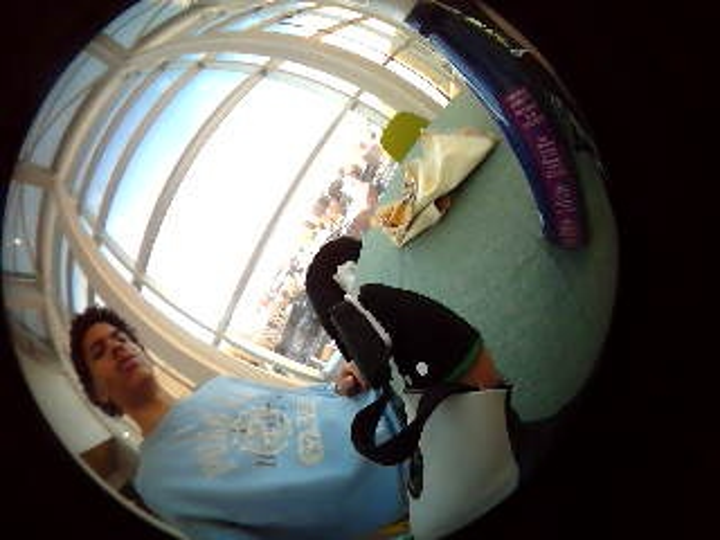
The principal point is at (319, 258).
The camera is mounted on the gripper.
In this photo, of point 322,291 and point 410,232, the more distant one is point 322,291.
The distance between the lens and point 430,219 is 286 mm.
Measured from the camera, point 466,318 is 157 mm away.
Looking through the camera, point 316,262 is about 961 mm away.
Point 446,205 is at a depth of 263 mm.
